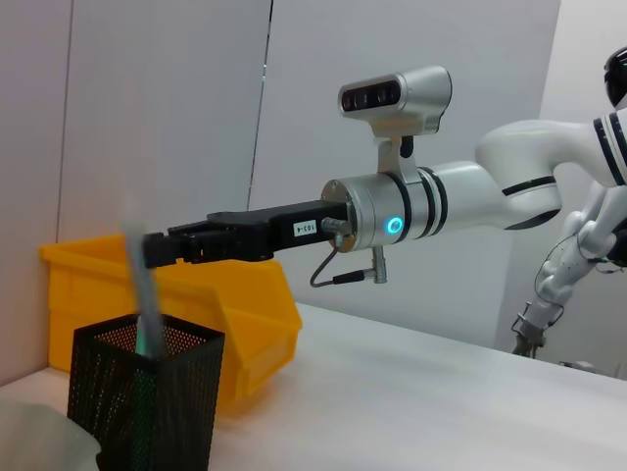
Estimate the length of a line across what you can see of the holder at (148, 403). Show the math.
Real size ≈ 9.7 cm
Edge pixels: (68, 388), (217, 399)
Size in pixels = √((217 - 68)² + (399 - 388)²) = 149 px
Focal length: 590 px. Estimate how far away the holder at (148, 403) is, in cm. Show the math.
Distance from the camera = focal length × real size / size in pixels = 590 × 9.7 / 149 = 38.4 cm
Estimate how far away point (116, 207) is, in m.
0.640
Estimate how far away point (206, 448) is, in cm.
42.5
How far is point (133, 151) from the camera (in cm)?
64.9
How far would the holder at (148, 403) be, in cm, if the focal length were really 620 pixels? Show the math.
Distance from the camera = focal length × real size / size in pixels = 620 × 9.7 / 149 = 40.4 cm
